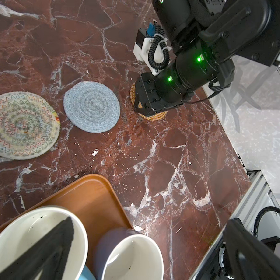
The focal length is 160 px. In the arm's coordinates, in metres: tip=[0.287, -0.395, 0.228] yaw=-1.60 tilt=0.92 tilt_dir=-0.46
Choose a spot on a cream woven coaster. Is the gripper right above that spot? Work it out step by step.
Cream woven coaster: at (18, 125)
Going straight down, the gripper lands at: (86, 210)
Gap right in the picture ~ -0.118 m
Gap up in the picture ~ 0.123 m
Picture right, in the arm's axes = (cos(yaw), sin(yaw)) = (cos(-1.60), sin(-1.60)) = (-0.029, -1.000)
Picture up, in the arm's axes = (-sin(yaw), cos(yaw)) = (1.000, -0.029)
Move = gap right * picture right + gap up * picture up = -0.118 * (-0.029, -1.000) + 0.123 * (1.000, -0.029) = (0.126, 0.114) m
New position = tip + move = (0.287, -0.395) + (0.126, 0.114) = (0.413, -0.281) m
Length of the move = sqrt(0.126**2 + 0.114**2) = 0.170 m
Lined up (within 0.02 m)? 0.170 >= 0.02, so no
